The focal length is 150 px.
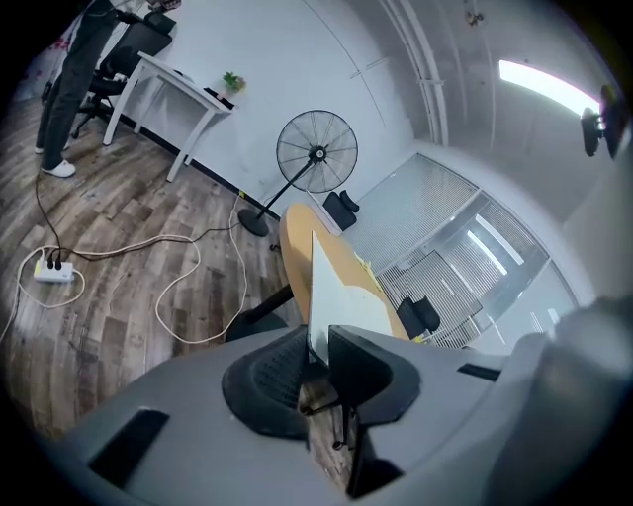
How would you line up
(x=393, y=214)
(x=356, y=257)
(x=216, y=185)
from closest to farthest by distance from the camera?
(x=356, y=257), (x=216, y=185), (x=393, y=214)

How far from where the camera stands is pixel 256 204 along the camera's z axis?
186.3 cm

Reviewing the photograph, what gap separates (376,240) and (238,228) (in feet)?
4.997

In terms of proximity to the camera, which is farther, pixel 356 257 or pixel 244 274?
pixel 244 274

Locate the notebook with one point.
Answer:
(331, 296)

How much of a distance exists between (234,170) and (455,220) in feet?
8.394

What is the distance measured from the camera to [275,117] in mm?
1239

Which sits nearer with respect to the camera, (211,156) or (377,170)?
(211,156)

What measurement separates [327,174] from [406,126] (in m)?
1.706

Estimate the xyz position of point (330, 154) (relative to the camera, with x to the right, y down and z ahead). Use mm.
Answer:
(131, -935, 1281)

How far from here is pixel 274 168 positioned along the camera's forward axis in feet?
5.369

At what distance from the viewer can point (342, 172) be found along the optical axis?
4.402ft

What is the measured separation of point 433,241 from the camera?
136.1 cm

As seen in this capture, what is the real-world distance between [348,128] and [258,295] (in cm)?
161.7

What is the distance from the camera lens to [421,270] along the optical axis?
53.15 inches

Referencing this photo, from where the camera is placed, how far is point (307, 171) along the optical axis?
1352 mm

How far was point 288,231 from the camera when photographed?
0.961 ft

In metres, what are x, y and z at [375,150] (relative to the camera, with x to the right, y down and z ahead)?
(0.822, -1.435, 1.796)
